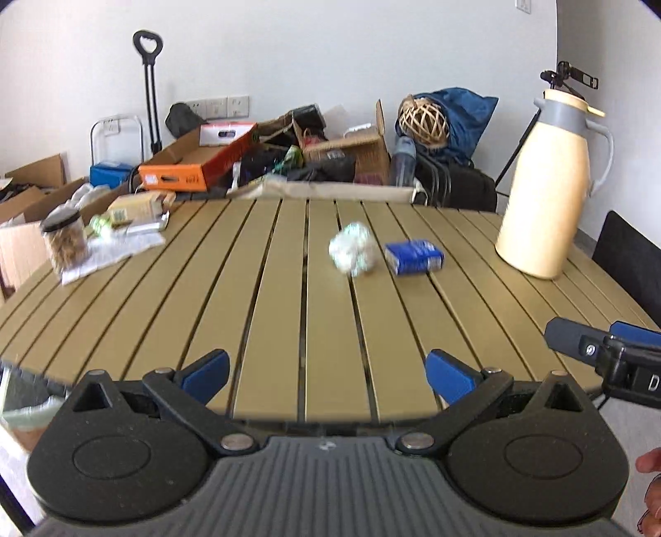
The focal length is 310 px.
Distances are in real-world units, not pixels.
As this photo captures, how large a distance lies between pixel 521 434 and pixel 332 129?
3.608ft

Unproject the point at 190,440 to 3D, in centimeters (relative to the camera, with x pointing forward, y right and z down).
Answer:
(5.6, -3.1, 3.6)

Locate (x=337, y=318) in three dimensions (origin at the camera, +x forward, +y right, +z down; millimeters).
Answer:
(342, 10, 47)

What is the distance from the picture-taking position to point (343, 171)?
723 millimetres

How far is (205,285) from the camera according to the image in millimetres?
388

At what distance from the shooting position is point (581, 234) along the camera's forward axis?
187.2cm

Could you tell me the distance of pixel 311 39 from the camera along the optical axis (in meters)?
0.91

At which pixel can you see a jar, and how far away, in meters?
(66,241), 0.386 meters

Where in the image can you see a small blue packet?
[414, 257]

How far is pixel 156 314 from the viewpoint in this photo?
33.2 cm

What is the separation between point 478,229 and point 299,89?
0.86 meters

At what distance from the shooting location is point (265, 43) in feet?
2.98

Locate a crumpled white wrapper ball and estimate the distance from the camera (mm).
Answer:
(351, 252), 397 mm

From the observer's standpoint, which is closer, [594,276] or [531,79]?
[594,276]

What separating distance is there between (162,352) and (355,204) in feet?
1.69

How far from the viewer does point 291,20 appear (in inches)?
33.92

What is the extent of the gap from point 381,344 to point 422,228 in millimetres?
340

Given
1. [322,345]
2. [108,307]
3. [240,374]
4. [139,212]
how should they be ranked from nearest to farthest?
[240,374], [322,345], [108,307], [139,212]

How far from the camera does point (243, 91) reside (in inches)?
39.76

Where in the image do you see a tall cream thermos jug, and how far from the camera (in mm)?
(548, 186), 375 mm

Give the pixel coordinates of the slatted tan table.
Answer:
(289, 314)
